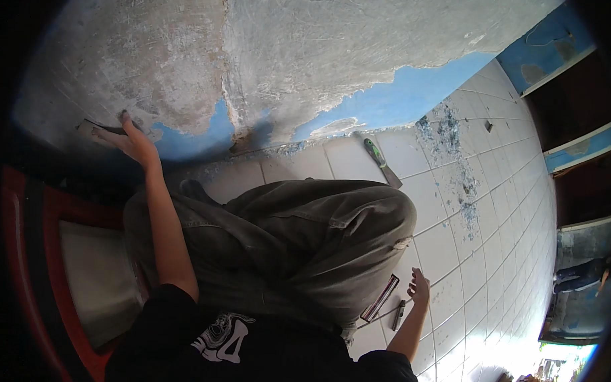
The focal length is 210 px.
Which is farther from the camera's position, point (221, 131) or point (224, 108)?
point (221, 131)

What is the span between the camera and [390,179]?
0.649 metres

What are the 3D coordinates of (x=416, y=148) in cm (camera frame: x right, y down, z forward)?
(42.9, -16.8, 70.8)

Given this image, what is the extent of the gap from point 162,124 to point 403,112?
694 mm

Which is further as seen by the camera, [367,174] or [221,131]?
[367,174]

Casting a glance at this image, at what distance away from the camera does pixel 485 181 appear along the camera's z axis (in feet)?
2.445

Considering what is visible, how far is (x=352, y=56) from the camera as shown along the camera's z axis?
1.026 ft

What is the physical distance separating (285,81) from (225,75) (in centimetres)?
11.6

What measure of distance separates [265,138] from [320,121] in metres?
0.158

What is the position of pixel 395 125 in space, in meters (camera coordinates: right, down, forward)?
(0.342, -0.253, 0.708)

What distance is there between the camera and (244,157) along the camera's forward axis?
59.7 centimetres

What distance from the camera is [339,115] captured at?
54.5 centimetres

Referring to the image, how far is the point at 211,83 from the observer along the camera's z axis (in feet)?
0.929

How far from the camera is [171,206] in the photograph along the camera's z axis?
30.3 centimetres

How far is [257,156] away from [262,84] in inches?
11.44

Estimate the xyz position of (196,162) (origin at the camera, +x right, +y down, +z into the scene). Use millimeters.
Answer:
(-317, -84, 533)

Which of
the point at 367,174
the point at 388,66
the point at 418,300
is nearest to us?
the point at 388,66

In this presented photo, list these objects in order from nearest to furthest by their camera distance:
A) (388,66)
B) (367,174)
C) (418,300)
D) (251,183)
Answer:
1. (388,66)
2. (418,300)
3. (251,183)
4. (367,174)

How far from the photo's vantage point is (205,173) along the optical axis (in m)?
0.568

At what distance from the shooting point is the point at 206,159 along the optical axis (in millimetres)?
548

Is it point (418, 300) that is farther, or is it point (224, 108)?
point (418, 300)

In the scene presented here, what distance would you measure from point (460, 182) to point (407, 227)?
0.614 m

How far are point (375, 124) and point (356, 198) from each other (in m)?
0.413
